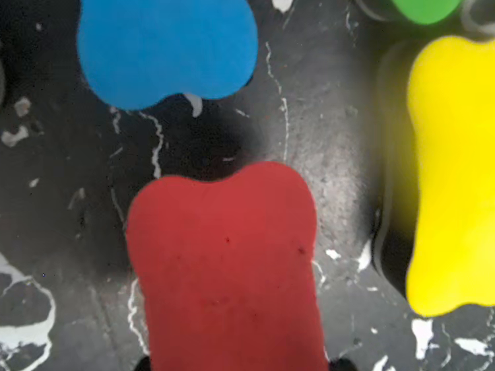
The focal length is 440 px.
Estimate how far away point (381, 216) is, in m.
0.13
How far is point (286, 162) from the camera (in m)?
0.12
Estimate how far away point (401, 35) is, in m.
0.12
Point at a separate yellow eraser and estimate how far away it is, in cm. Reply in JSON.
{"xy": [478, 92], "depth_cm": 10.8}
